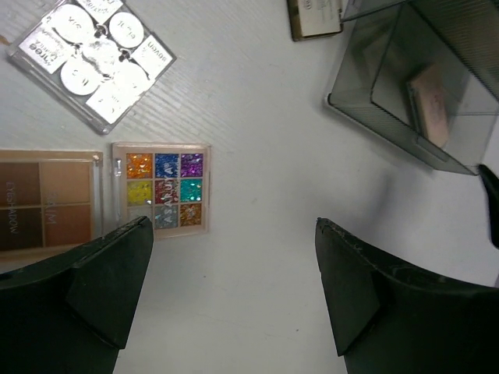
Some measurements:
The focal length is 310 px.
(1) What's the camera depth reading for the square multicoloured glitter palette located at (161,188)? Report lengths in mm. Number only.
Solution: 222
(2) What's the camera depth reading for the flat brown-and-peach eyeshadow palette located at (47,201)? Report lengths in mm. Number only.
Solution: 184
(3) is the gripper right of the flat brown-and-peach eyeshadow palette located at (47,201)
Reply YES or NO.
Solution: YES
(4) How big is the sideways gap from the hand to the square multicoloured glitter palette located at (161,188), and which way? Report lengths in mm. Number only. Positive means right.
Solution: -55
